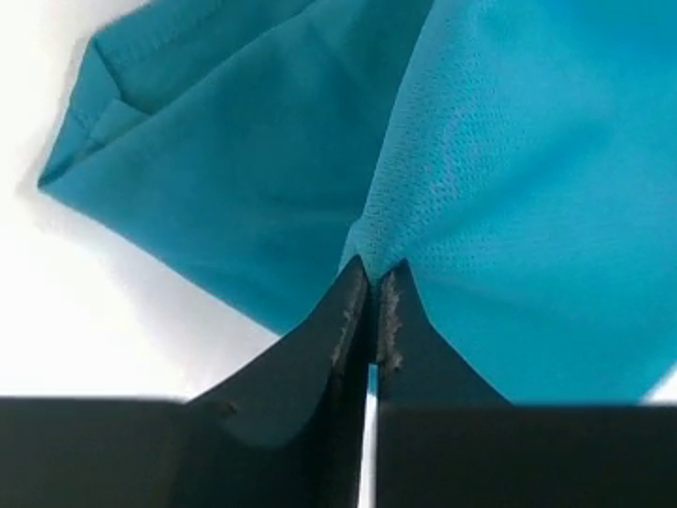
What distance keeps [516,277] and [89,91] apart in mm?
137

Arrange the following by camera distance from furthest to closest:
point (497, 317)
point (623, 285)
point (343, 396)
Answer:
point (623, 285), point (497, 317), point (343, 396)

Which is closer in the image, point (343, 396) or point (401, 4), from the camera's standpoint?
point (343, 396)

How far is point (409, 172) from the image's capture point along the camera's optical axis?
0.475ft

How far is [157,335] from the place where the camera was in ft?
0.806

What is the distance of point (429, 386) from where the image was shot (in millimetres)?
85

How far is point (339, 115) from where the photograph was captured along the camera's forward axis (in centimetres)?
23.6

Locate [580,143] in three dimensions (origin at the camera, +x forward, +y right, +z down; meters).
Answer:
(0.178, 0.060, -0.027)

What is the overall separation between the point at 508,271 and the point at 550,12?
61 mm

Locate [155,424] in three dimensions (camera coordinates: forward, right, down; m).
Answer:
(0.035, -0.008, 0.008)

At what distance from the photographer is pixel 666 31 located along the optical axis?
181 millimetres

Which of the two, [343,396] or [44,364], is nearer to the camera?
[343,396]

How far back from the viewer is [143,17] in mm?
223

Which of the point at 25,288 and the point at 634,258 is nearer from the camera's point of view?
the point at 634,258

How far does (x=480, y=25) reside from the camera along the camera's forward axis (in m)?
0.148

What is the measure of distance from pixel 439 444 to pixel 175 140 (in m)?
0.206

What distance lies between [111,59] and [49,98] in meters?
0.021

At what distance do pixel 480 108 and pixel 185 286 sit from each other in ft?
0.424

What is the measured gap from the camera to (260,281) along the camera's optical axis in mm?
240

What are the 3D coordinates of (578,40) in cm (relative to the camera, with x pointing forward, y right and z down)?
(16.7, 5.7, -5.1)

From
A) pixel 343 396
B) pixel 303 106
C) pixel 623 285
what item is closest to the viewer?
pixel 343 396

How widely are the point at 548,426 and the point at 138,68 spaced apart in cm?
21.5

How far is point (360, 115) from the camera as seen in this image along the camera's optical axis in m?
0.237
